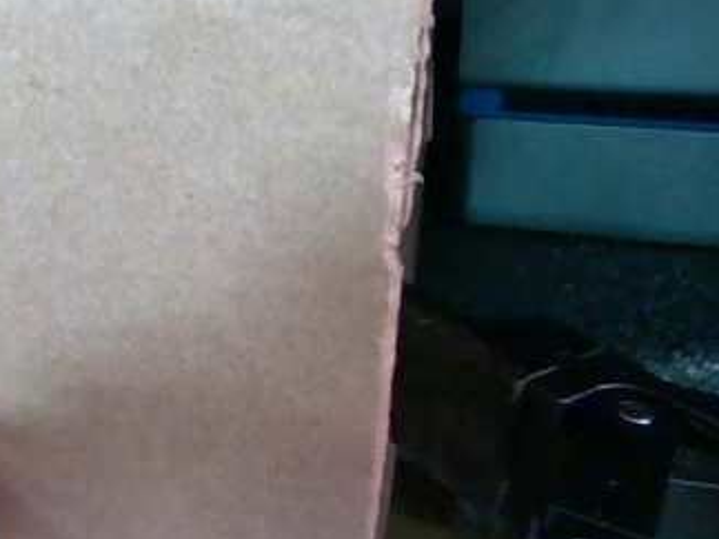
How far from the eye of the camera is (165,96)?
0.094 m

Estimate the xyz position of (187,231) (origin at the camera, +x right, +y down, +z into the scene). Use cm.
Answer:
(-1.8, -0.4, 10.0)

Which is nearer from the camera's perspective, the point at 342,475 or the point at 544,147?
the point at 342,475

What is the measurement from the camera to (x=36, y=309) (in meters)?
0.104

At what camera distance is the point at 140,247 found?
101 mm

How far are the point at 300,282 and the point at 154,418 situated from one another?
25mm

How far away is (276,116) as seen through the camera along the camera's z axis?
9.5cm

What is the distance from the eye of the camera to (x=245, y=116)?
95 millimetres

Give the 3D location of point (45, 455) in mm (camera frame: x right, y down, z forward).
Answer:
(-38, 23, 113)

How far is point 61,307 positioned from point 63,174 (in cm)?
1.6

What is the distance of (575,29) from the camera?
0.327m

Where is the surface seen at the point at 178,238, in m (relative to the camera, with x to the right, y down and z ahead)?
(-0.019, -0.003, 0.101)

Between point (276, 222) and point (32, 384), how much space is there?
3.6 centimetres

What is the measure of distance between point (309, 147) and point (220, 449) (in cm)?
3.8

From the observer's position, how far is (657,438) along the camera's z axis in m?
0.123

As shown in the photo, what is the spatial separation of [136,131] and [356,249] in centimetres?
2.5

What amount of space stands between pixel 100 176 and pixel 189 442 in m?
0.034

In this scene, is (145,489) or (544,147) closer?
(145,489)

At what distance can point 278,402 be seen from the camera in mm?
109

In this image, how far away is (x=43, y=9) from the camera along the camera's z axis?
3.55 inches
